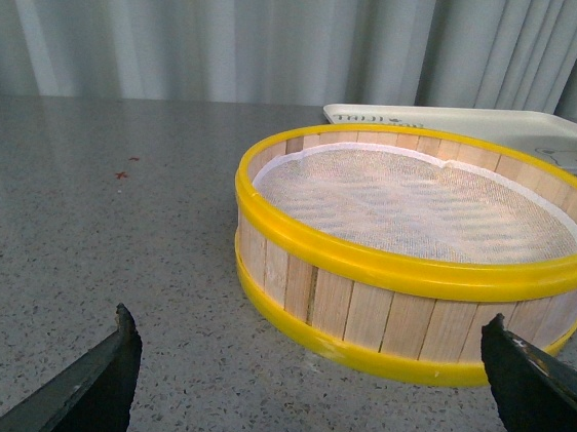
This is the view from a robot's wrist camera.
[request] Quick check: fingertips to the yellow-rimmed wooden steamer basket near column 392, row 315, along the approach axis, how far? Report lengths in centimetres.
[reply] About 6.5 cm.
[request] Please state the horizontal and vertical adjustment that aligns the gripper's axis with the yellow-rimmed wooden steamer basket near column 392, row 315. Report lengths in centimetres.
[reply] The gripper should go 4.5 cm right and 4.5 cm down.
